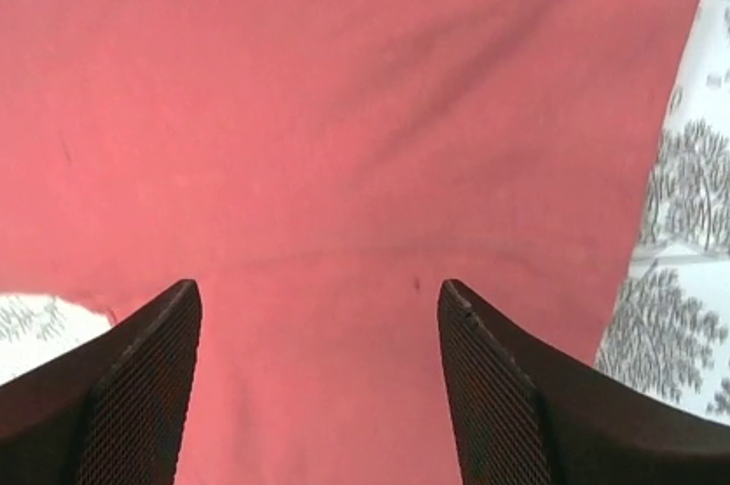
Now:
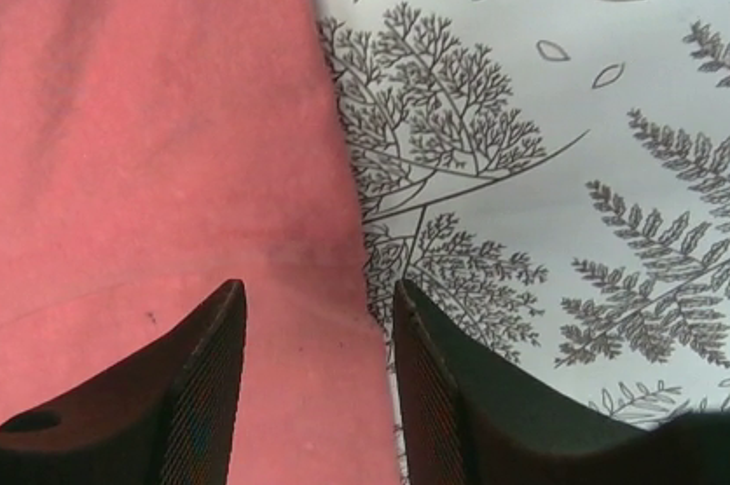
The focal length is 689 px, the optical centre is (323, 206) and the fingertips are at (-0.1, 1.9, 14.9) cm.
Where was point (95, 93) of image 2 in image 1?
[475, 106]
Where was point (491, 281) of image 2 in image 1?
[683, 329]
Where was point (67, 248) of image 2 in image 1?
[380, 210]
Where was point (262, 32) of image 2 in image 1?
[629, 102]
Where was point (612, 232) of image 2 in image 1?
out of view
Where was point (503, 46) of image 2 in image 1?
out of view
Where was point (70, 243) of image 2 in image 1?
[385, 206]
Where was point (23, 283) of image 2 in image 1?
[321, 228]
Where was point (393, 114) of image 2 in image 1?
[662, 190]
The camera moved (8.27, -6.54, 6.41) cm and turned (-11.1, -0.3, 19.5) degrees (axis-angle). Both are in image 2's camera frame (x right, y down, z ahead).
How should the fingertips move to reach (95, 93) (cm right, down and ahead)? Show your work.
Match in image 1: (475, 106)
Lens distortion: small
Without the rotation = (475, 106) rotated by (11.1, 0.3, -19.5) degrees = (419, -83)
Parallax in x = 419 − 95 = 324 px
Pixels from centre = 419 − 323 = 96 px
Depth = (focal length × move right − pixels from centre × move ahead) ÷ parallax = (689 × 8.27 − 96 × 6.41) ÷ 324 = (5698.03 − 615.36) ÷ 324 = 5082.67 ÷ 324 = 15.7 cm
Right of the camera = (x − centre x) × depth ÷ focal length = (95 − 323) × 15.7 ÷ 689 = -5.2 cm
Down from the camera = (y − centre y) × depth ÷ focal length = (93 − 206) × 15.7 ÷ 689 = -2.6 cm
From the fingertips = (right, down, depth) − fingertips = (-5.2, -2.6, 15.7) − (-0.1, 1.9, 14.9) = (-5.1, -4.5, 0.8) cm
Between the fingers? no
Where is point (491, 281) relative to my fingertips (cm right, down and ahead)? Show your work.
Match in image 1: (683, 329)
Lens distortion: small
Without the rotation = (683, 329) rotated by (11.1, 0.3, -19.5) degrees = (686, 69)
Parallax in y = 69 − 281 = -212 px
Pixels from centre = 69 − 206 = -137 px
Depth = (focal length × move down − pixels from centre × move ahead) ÷ parallax = (689 × (-6.54) − (-137) × 6.41) ÷ (-212) = (-4506.06 − (-878.17)) ÷ (-212) = -3627.89 ÷ (-212) = 17.1 cm
Right of the camera = (x − centre x) × depth ÷ focal length = (491 − 323) × 17.1 ÷ 689 = 4.2 cm
Down from the camera = (y − centre y) × depth ÷ focal length = (281 − 206) × 17.1 ÷ 689 = 1.9 cm
From the fingertips = (right, down, depth) − fingertips = (4.2, 1.9, 17.1) − (-0.1, 1.9, 14.9) = (4.3, 0.0, 2.2) cm
Between the fingers? maybe
